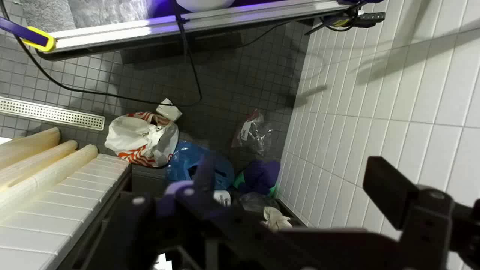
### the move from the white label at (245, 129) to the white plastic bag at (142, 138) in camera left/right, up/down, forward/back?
47 cm left, 4 cm down and 21 cm back

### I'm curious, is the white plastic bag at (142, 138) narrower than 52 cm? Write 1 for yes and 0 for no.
1

